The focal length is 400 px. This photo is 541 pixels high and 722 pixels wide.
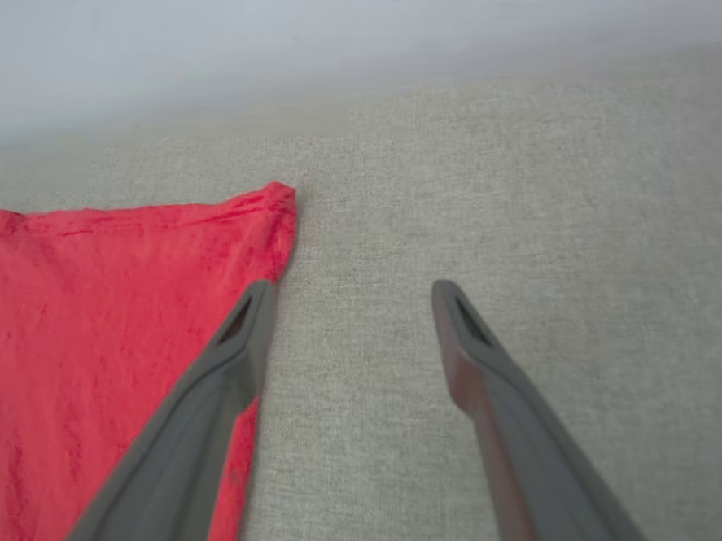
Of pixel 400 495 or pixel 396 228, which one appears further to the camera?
pixel 396 228

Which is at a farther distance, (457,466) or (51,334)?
(51,334)

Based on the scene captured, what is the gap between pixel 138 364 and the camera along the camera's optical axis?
21.5 centimetres

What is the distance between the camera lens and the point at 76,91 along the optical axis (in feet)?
1.562

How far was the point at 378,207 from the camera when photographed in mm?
233

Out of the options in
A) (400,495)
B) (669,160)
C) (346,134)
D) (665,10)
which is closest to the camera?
(400,495)

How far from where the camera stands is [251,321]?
3.46 inches

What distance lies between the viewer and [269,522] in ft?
0.566

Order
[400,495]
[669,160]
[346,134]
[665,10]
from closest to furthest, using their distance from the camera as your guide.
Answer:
1. [400,495]
2. [669,160]
3. [346,134]
4. [665,10]

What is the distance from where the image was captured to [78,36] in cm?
40.8

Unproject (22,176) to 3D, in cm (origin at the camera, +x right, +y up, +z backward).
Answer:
(-30.7, 8.5, -33.8)

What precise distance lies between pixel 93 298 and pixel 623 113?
347mm

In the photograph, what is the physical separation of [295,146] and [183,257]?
0.108 m

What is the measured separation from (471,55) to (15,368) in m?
0.473

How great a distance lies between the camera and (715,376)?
16.5 cm

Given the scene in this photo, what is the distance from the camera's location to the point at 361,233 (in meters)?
0.227

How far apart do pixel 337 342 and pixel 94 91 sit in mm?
499

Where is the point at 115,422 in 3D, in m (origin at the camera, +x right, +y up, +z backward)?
(-0.129, -0.080, -0.201)

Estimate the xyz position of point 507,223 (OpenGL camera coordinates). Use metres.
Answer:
(0.077, 0.025, -0.212)

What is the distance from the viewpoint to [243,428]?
18.4cm

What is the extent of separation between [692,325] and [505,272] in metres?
0.081

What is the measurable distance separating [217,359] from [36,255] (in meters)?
0.291

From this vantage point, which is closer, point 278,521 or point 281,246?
point 278,521
